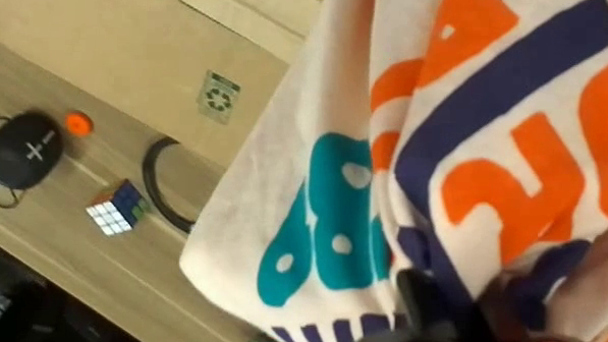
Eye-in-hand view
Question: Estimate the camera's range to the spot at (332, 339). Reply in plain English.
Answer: Along the camera's viewing axis, the spot at (332, 339) is 7.0 inches out.

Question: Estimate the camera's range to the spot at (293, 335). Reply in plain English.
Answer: Along the camera's viewing axis, the spot at (293, 335) is 7.2 inches out.

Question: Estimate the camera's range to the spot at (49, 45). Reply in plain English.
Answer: Along the camera's viewing axis, the spot at (49, 45) is 28.0 inches out.

